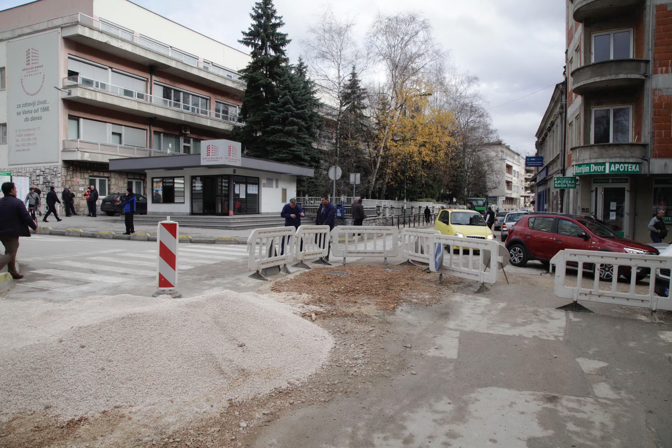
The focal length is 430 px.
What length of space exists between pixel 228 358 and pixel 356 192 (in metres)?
28.3

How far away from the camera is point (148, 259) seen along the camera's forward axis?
11.2 meters

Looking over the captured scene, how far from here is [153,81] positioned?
108 ft

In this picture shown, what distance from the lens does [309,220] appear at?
89.7 ft

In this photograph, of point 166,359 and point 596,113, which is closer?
point 166,359

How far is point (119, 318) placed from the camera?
14.5ft

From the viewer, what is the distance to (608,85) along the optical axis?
1931 cm

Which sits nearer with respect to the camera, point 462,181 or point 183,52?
point 183,52

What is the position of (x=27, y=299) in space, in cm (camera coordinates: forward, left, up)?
(684, 495, -121)

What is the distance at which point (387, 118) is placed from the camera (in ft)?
101

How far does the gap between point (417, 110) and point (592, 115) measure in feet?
42.4

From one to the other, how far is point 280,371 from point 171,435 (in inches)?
49.8

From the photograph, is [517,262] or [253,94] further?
[253,94]

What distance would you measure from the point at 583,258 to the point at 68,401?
706 cm

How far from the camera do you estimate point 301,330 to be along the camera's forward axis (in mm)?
5090

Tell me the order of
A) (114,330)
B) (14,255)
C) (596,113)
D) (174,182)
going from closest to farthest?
(114,330)
(14,255)
(596,113)
(174,182)

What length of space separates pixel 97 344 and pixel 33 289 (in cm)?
466

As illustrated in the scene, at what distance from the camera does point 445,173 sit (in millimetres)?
43875

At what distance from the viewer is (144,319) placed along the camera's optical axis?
177 inches

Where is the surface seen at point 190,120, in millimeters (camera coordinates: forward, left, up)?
(34375, 11712, 8338)

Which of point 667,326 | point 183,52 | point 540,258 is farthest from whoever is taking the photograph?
point 183,52

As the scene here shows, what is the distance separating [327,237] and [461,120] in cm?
3879

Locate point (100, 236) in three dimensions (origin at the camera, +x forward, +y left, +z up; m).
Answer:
(17.06, 9.43, -0.49)
